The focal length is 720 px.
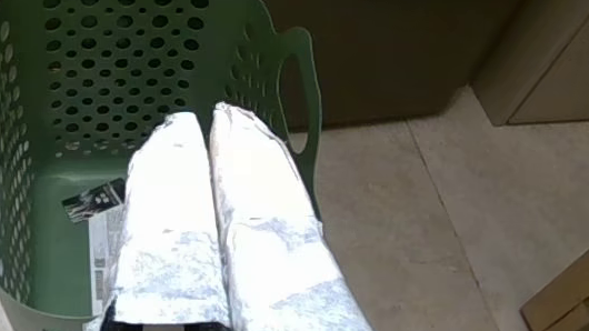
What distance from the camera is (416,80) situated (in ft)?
3.355

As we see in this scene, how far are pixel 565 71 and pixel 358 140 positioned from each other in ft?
0.931

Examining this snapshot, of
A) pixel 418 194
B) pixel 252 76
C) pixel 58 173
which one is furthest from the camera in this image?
pixel 418 194

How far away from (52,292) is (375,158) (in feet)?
1.616

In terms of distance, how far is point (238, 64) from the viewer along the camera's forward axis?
786 millimetres

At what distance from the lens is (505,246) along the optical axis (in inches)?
40.11

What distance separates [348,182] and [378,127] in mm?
118

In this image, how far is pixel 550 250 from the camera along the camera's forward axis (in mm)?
1035

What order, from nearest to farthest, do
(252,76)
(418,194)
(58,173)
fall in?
(252,76) < (58,173) < (418,194)

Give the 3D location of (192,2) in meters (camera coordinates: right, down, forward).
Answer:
(-0.113, -0.179, 0.773)

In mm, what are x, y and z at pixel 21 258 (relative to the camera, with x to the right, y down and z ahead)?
(-297, 102, 736)

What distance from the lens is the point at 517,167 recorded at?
1.104m

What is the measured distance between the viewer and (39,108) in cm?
80.0

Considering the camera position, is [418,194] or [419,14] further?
[418,194]

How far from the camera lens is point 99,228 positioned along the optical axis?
0.884 metres

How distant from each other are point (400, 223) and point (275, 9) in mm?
348

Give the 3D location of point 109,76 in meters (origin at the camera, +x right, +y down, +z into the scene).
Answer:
(-0.220, -0.106, 0.820)

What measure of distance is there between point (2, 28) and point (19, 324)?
0.293 meters

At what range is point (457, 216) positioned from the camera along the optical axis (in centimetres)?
102.9

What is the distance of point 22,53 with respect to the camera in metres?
0.730

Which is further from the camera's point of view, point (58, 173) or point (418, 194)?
point (418, 194)

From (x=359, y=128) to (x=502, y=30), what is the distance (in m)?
0.233
